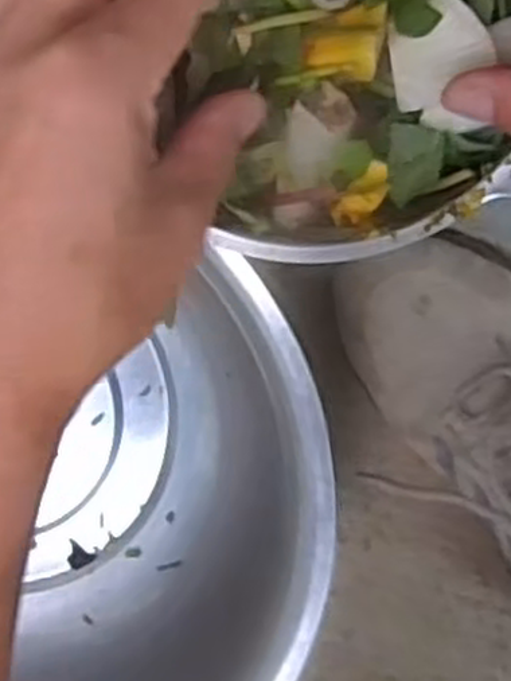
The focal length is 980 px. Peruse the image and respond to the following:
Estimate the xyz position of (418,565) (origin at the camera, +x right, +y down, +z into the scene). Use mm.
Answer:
(89, 122, 585)

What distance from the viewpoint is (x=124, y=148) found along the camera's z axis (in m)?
0.23

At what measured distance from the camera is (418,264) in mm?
493

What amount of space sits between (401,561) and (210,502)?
120 mm

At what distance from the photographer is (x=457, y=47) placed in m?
0.31

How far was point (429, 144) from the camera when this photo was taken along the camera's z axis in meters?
0.32

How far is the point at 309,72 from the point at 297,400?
0.523 feet

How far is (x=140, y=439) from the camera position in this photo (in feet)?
1.84

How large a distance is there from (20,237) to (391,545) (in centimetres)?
39.8

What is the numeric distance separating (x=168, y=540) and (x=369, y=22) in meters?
0.34

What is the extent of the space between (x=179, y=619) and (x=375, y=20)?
0.35 metres

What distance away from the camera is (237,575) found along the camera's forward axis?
1.731ft

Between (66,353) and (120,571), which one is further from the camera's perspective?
(120,571)

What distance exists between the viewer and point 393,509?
22.70 inches

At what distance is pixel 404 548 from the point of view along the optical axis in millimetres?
582

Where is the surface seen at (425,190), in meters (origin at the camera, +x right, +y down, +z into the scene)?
(0.057, -0.051, 0.336)

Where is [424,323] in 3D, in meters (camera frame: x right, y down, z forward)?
(0.082, -0.010, 0.494)

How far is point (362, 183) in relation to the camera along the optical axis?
327mm

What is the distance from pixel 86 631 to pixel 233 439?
157 mm
